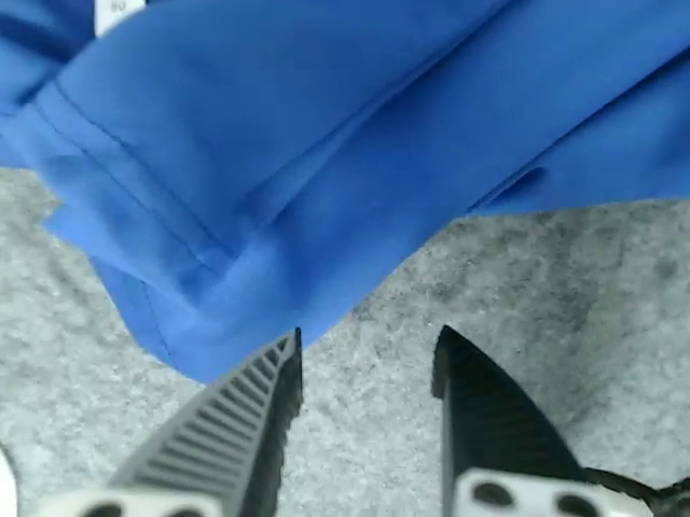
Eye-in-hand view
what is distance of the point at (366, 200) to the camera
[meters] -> ~0.150 m
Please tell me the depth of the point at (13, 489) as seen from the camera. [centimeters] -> ~20.2 cm
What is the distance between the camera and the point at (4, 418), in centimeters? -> ~19.3 cm
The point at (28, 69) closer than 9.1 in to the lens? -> yep
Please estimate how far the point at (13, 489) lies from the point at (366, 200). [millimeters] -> ~192 mm
